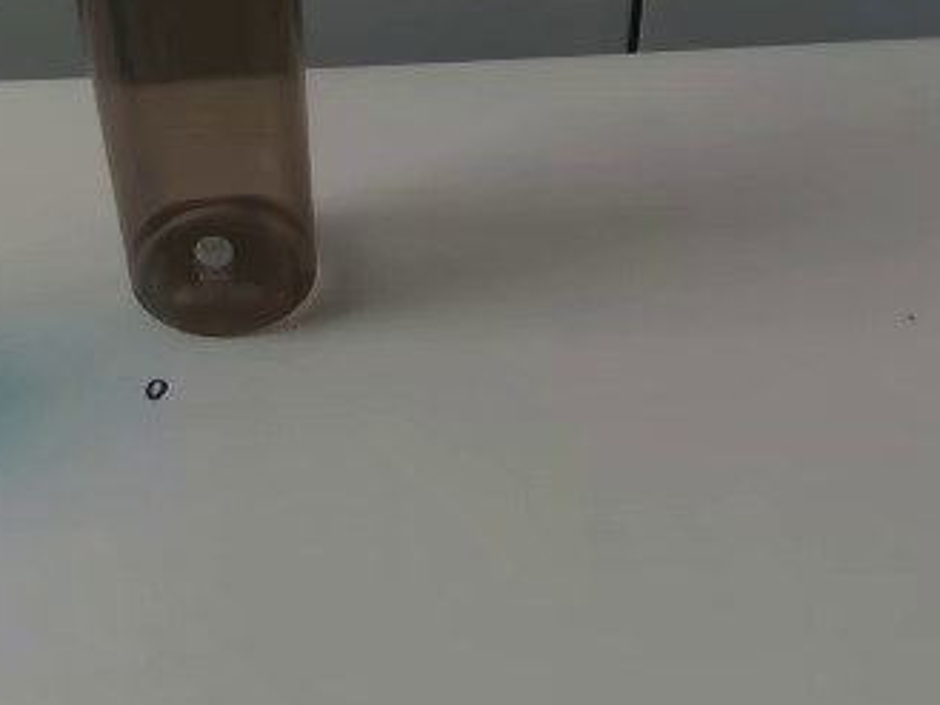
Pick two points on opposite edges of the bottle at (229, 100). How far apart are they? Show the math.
Real size: about 6.0 cm
Edges: (99, 107), (305, 96)
Size in the image = sqrt((305 - 99)^2 + (107 - 96)^2) = 206 px
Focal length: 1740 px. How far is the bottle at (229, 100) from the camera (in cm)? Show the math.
Depth = focal length * real size / size in the image = 1740 * 6.0 / 206 = 50.7 cm
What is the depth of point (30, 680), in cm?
46.7
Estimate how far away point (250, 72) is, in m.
0.499
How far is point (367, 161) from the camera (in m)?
0.628
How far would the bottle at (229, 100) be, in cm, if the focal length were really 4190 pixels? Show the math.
Depth = focal length * real size / size in the image = 4190 * 6.0 / 206 = 122.0 cm
